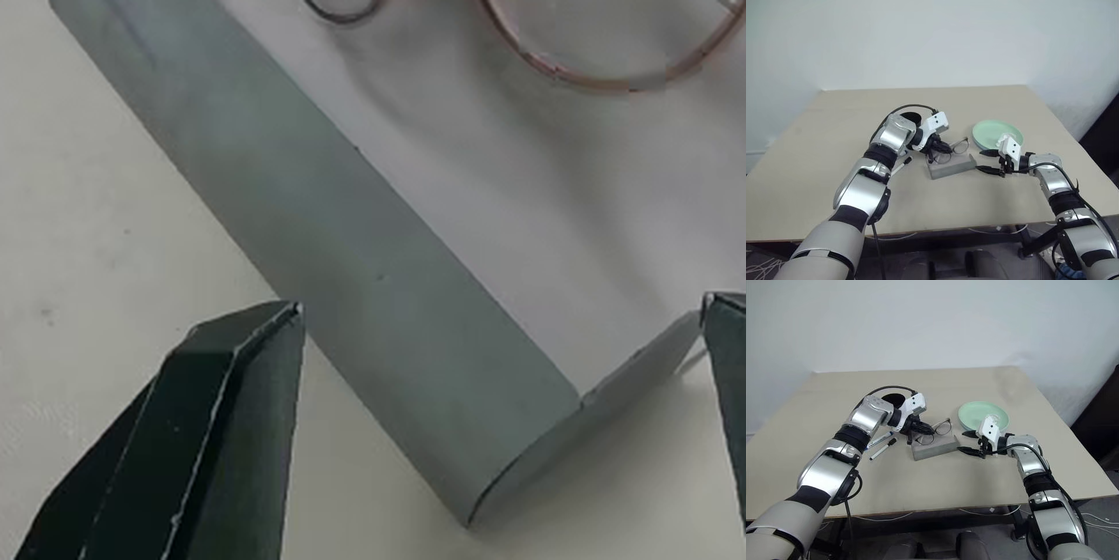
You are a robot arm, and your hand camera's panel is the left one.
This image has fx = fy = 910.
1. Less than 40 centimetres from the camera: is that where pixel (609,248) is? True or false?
true
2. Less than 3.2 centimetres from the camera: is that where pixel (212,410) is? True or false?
false
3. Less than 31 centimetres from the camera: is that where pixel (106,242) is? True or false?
true
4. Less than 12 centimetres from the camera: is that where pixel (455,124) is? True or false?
false
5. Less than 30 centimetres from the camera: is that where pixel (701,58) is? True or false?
true
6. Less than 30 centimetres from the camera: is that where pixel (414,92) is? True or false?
true
